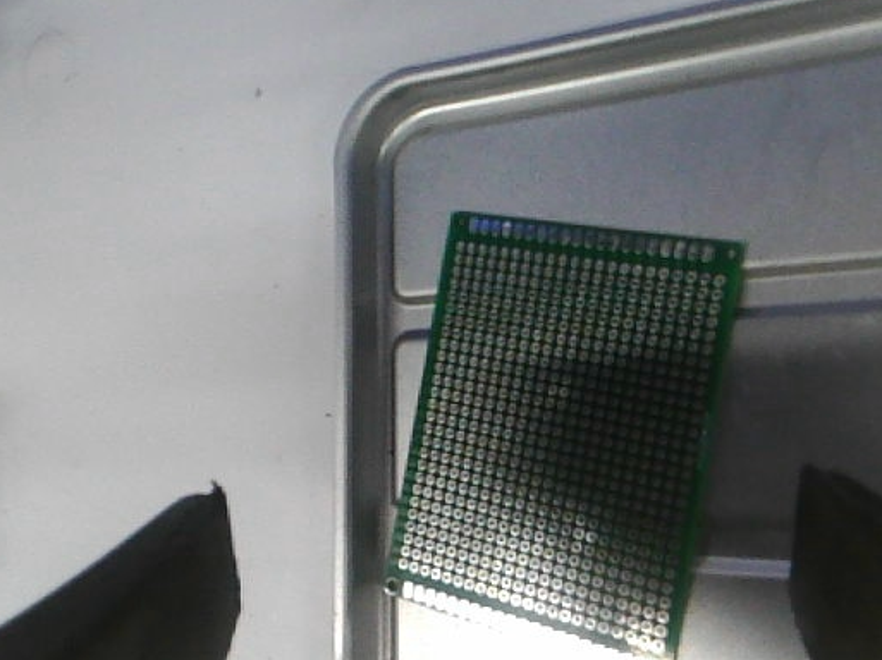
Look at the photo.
Getting the TCP in line with the shallow ridged metal tray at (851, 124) takes 6 cm to the right and 5 cm up.
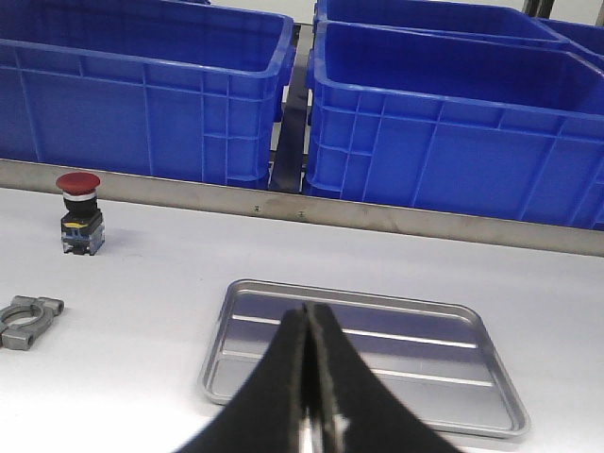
Getting the TCP in line with the silver tray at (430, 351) takes 11 cm to the right and 18 cm down.
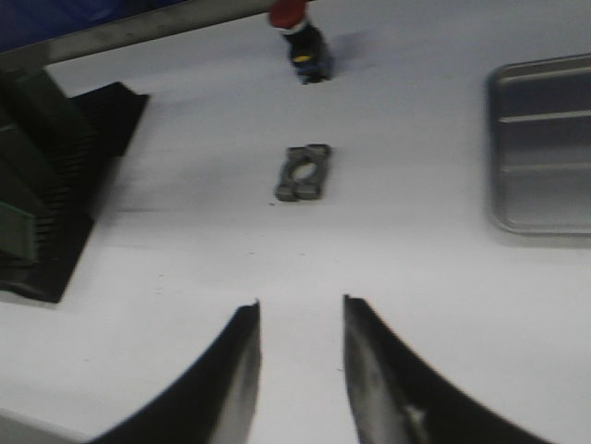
Getting the TCP in line with the shallow ridged metal tray at (538, 99) takes 18 cm to the right and 3 cm up.
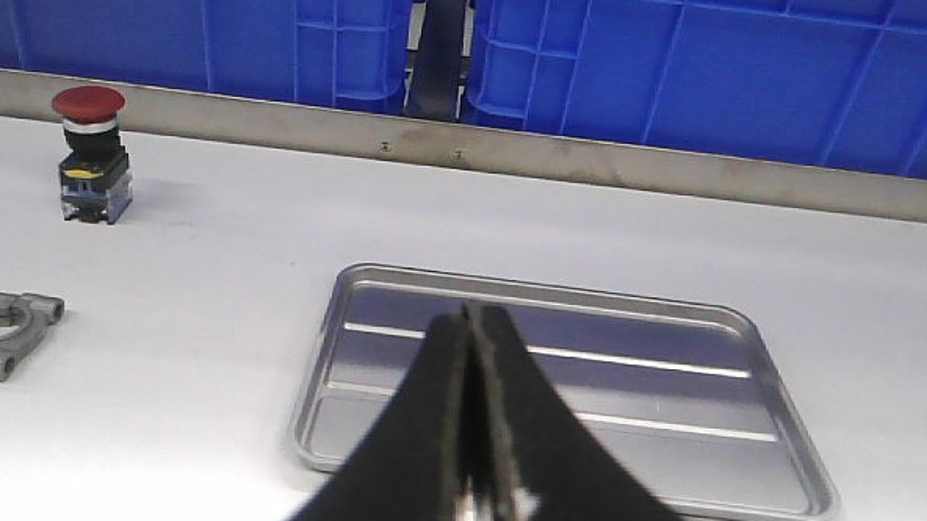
Getting the TCP in line with the shallow ridged metal tray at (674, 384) takes 11 cm to the right and 18 cm down.
